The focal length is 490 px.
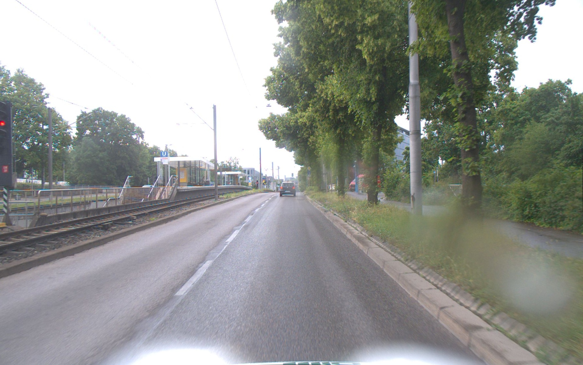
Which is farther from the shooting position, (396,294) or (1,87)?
(1,87)

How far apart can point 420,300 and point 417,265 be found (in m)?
1.39

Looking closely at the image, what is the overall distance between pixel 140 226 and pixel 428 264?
10944mm

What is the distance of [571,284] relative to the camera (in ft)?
19.1

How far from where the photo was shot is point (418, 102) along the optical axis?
1598 centimetres

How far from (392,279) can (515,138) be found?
42146 millimetres

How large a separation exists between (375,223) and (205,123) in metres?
28.6

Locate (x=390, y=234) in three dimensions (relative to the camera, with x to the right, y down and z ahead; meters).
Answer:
(2.08, 1.15, 10.86)

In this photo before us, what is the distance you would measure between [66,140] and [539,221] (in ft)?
192

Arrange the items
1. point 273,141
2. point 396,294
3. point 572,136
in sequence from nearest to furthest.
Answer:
1. point 396,294
2. point 572,136
3. point 273,141

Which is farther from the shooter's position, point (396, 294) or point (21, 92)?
point (21, 92)

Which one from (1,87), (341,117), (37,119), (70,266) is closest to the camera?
(70,266)

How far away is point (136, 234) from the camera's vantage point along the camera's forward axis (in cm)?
1473

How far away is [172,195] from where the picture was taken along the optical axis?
38.6 metres

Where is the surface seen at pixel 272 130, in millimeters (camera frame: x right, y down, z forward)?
(-2444, -4875, 50654)

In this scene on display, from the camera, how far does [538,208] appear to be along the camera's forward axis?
46.6 feet

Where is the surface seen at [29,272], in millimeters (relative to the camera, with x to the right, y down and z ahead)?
(-4636, 1544, 8508)

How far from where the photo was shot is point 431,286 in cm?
663

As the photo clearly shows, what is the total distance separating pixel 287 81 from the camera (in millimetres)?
30727

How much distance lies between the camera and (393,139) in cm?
2794

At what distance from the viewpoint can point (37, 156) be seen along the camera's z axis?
5961cm

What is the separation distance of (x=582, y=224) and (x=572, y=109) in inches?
1132
